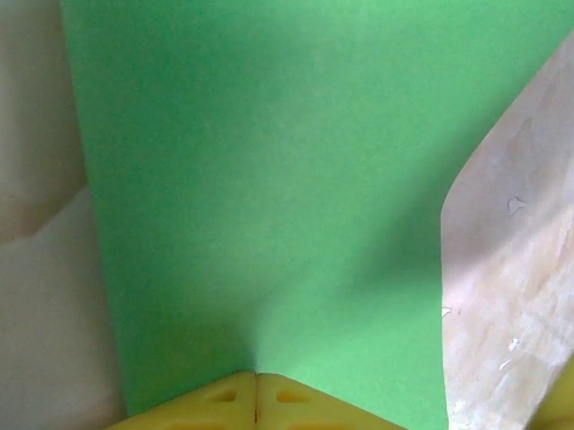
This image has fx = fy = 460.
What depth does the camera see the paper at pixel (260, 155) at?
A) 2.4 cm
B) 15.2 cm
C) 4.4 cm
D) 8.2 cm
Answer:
D
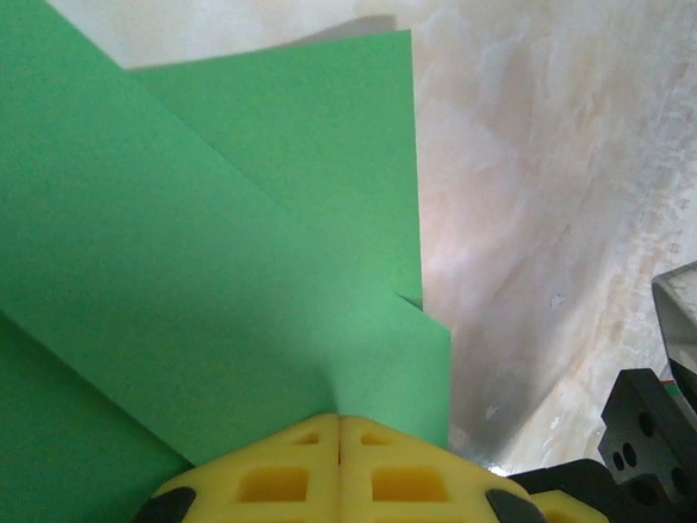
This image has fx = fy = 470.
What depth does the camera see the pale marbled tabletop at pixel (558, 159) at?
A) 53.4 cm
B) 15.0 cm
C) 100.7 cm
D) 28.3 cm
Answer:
B
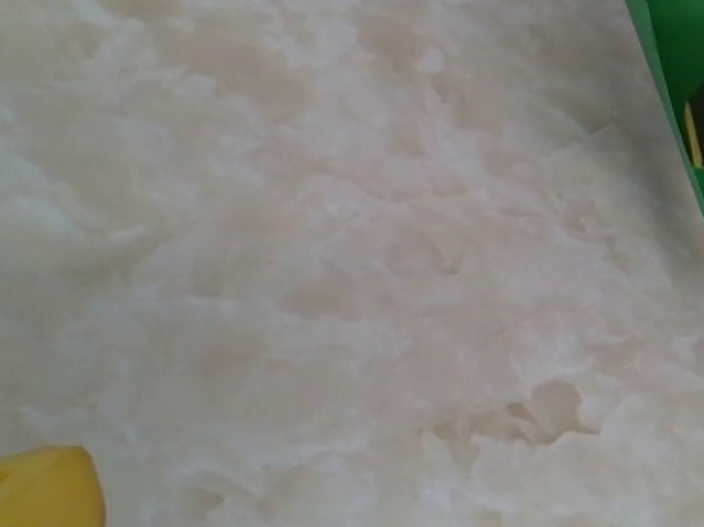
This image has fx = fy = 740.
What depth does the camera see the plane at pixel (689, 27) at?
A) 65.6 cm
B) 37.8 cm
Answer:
B
